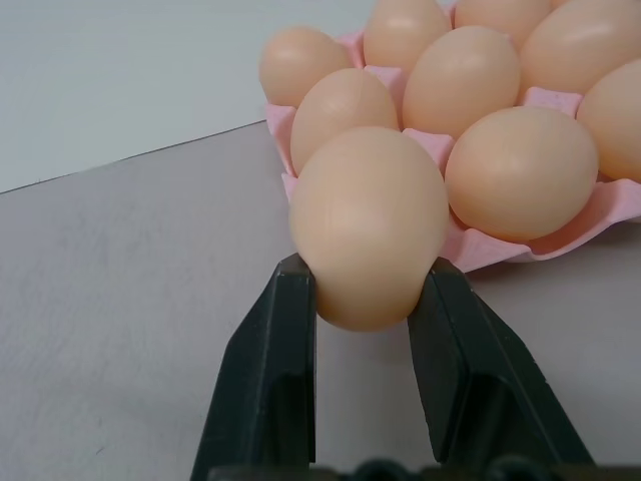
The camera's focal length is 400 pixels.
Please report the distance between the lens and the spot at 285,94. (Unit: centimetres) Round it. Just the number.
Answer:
16
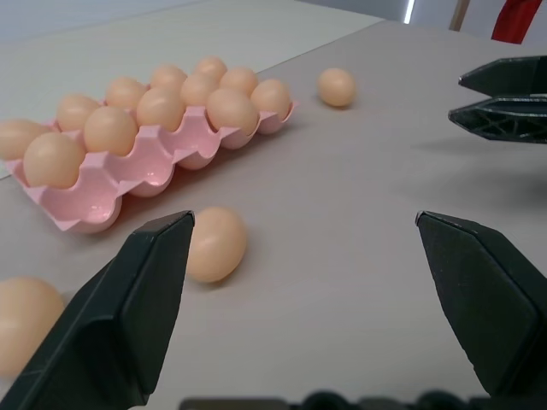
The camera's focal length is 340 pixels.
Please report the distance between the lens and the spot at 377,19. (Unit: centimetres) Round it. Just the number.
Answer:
68
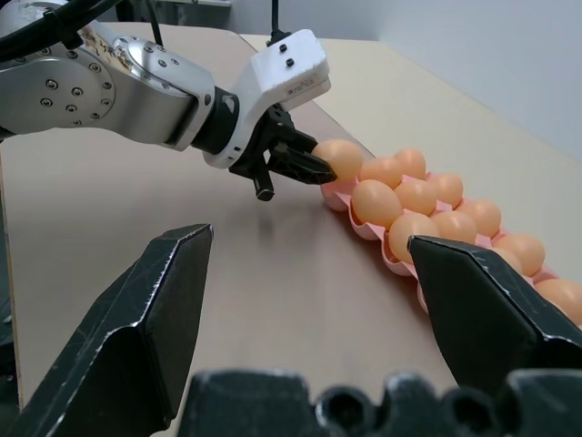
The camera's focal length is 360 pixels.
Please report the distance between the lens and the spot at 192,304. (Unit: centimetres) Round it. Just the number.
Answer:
8
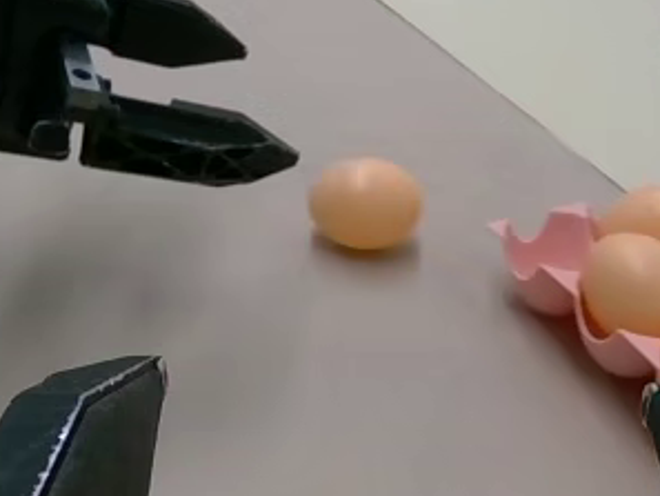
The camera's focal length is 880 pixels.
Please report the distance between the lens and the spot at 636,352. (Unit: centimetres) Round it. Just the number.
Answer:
32
